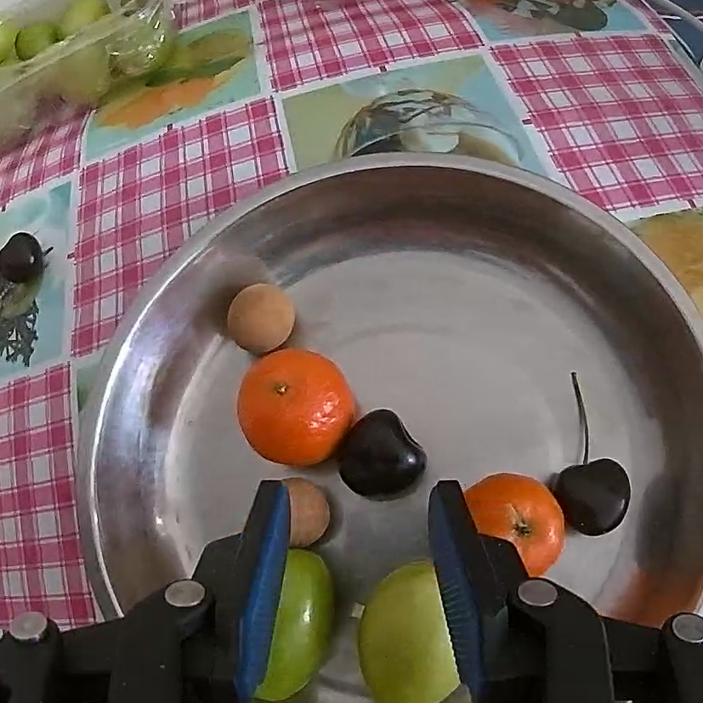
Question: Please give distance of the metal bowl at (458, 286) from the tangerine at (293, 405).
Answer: about 8.6cm

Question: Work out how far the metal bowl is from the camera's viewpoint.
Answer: about 20.7cm

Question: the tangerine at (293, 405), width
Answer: about 3.9cm

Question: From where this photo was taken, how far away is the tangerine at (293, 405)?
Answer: about 16.7cm

